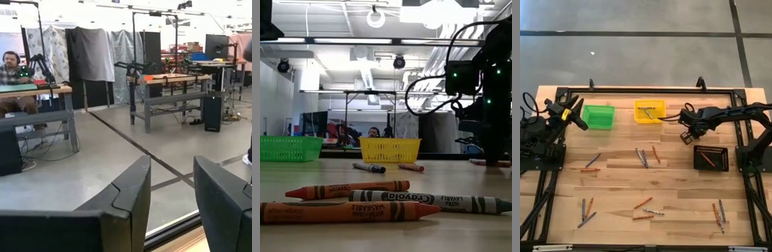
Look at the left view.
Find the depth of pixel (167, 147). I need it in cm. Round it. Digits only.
314

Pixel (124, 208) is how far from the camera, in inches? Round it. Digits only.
2

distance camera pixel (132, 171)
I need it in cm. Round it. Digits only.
9

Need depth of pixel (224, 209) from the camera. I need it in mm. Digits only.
67

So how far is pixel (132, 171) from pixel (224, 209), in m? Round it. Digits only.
0.03

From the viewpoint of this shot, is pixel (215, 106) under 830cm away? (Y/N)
Y

